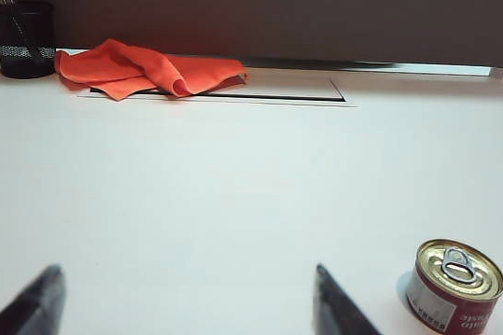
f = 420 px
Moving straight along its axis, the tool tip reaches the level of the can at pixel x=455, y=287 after 11.9cm.
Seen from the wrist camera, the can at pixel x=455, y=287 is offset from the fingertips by 15.3cm right.
